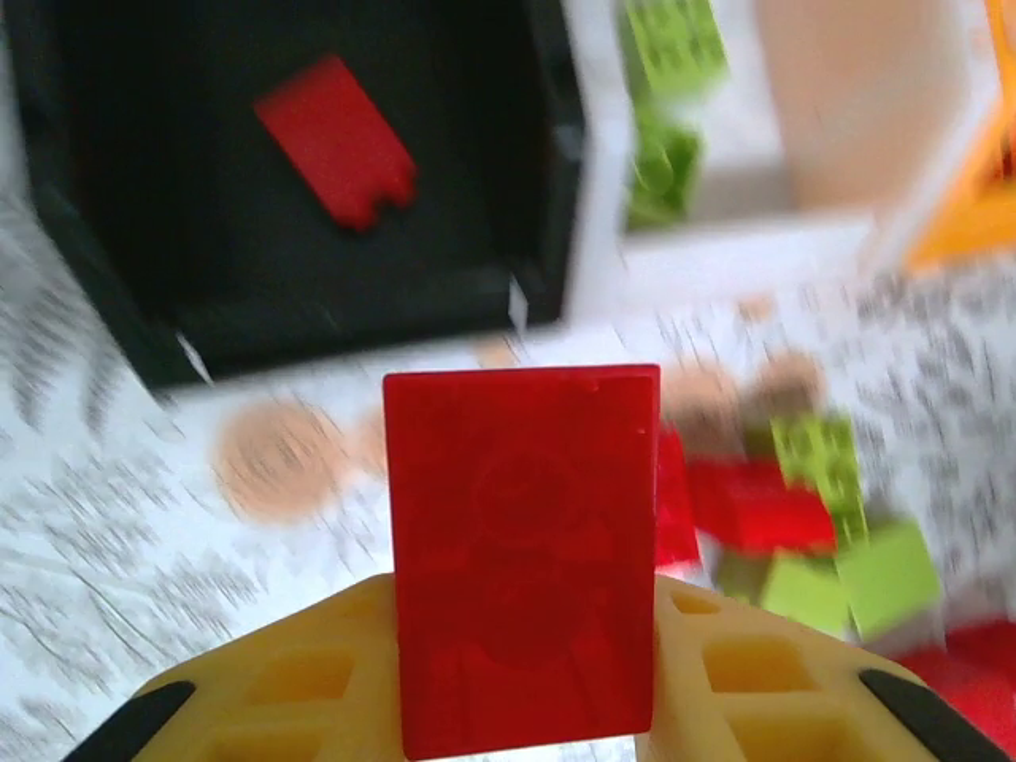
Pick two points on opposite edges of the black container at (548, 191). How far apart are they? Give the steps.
Physical span ≈ 11.9 cm
Edge pixels: (32, 196), (581, 196)
Span in pixels = 581 - 32 = 549 px
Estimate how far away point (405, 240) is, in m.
0.21
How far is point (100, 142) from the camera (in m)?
0.14
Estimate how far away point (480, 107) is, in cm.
20.2
